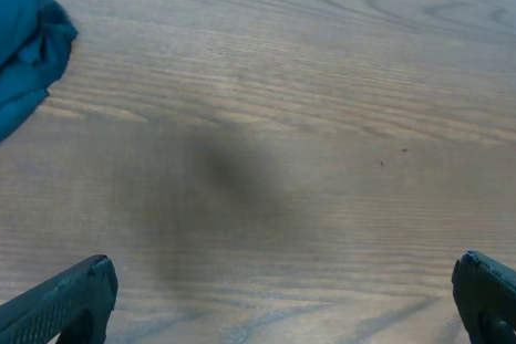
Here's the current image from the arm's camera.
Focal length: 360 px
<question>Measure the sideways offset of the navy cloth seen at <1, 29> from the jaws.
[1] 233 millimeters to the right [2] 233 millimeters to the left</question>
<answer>2</answer>
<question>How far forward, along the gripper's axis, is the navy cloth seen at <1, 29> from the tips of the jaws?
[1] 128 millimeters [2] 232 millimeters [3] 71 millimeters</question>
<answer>2</answer>
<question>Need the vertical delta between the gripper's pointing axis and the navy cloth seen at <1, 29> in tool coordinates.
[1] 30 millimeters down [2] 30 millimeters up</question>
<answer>2</answer>
